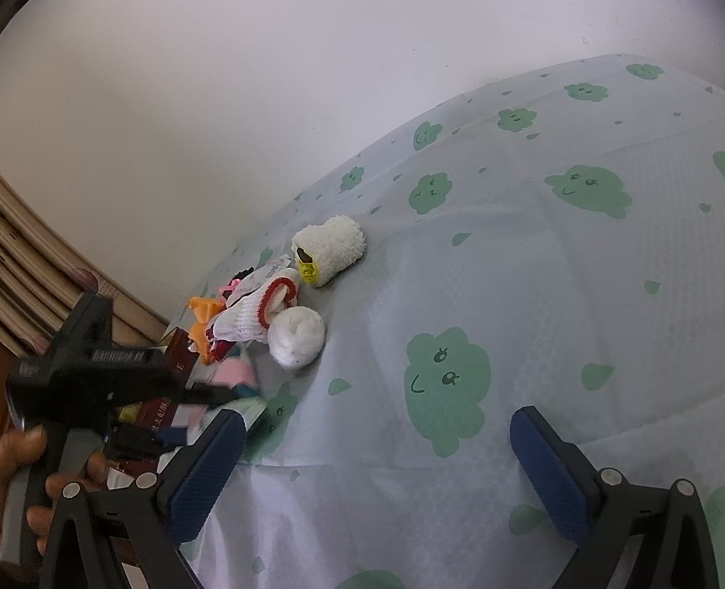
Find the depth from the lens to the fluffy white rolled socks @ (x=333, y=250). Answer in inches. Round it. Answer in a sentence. Relative to the camera, the fluffy white rolled socks @ (x=333, y=250) sits at a depth of 10 inches.
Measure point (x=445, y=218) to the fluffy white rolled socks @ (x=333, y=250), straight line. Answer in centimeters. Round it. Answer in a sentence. Point (x=445, y=218) and the fluffy white rolled socks @ (x=333, y=250) are 9 centimeters apart.
